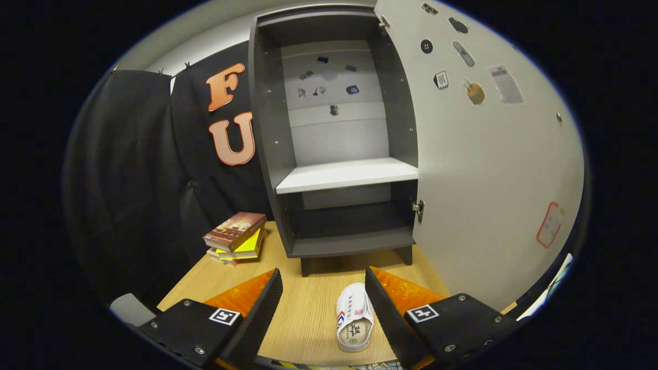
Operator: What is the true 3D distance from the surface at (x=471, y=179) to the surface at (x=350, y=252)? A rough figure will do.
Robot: About 32 centimeters
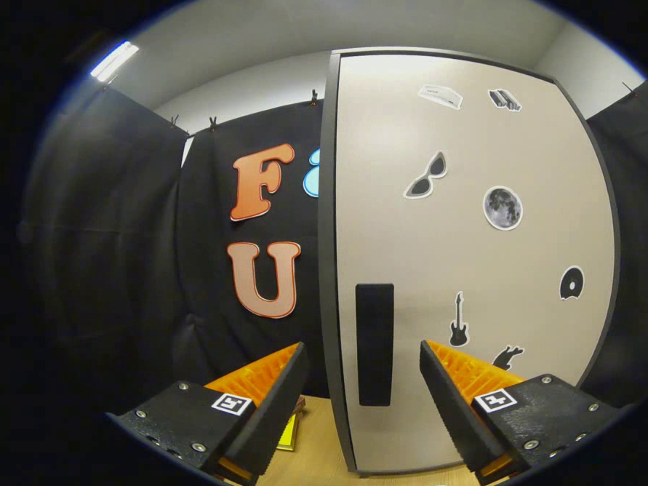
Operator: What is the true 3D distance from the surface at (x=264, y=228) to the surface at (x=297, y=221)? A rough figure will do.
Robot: About 13 centimeters
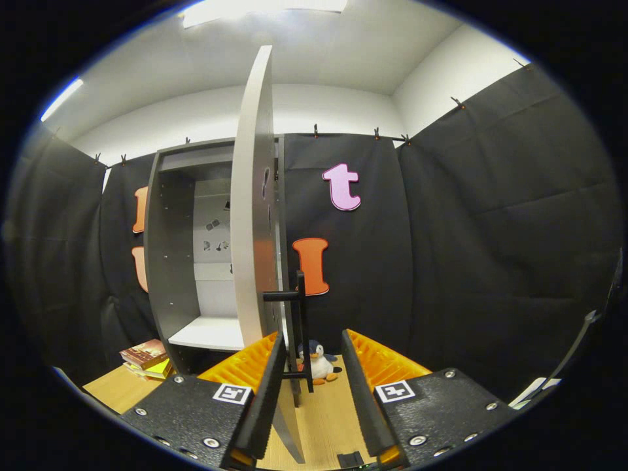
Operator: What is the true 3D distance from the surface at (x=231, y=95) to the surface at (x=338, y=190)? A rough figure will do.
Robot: About 116 centimeters
